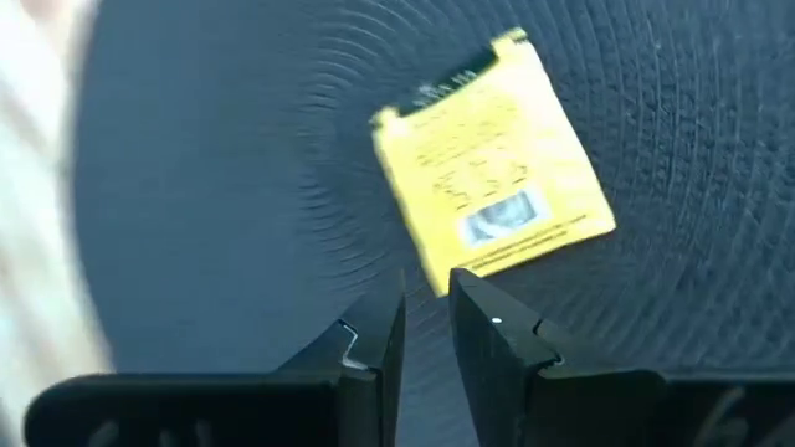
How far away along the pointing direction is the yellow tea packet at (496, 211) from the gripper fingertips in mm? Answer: 41 mm
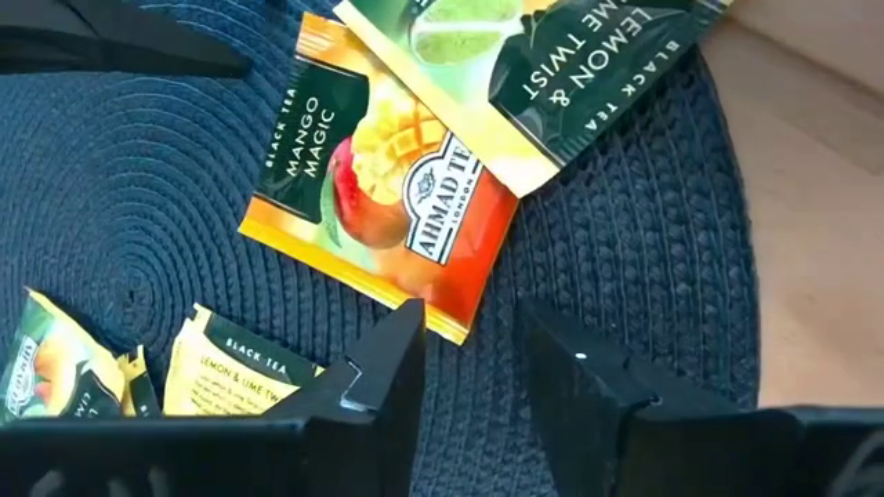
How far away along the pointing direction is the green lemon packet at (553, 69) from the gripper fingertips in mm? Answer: 9 mm
